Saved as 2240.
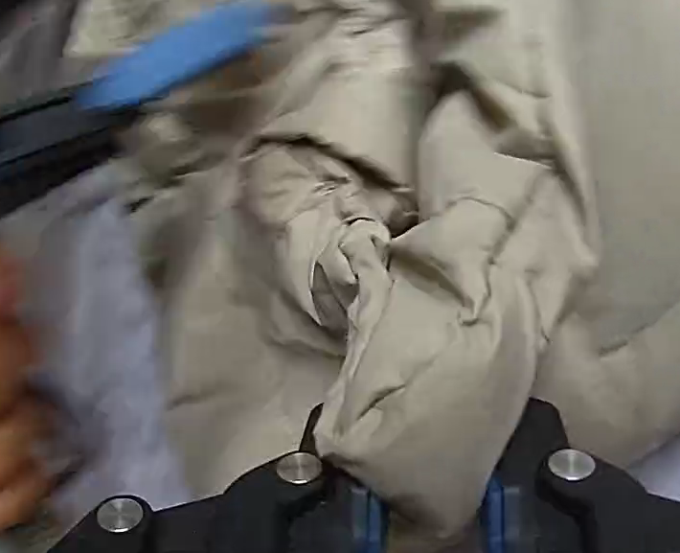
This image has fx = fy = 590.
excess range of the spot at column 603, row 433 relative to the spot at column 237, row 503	50 mm.
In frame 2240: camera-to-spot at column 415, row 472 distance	83 mm.
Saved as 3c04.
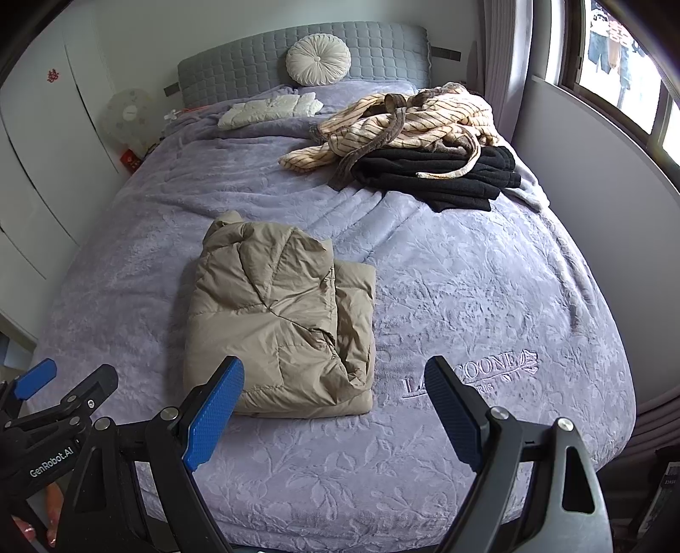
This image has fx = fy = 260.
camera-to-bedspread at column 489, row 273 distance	466 mm.
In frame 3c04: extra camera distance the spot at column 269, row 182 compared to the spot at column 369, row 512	467 mm.
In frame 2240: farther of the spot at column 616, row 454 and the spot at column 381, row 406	The spot at column 616, row 454.
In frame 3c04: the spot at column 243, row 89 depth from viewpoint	1122 mm.
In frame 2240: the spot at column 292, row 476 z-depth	82 mm.
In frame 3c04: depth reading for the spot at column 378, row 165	598 mm.
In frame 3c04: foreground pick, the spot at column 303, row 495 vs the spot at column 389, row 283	The spot at column 303, row 495.
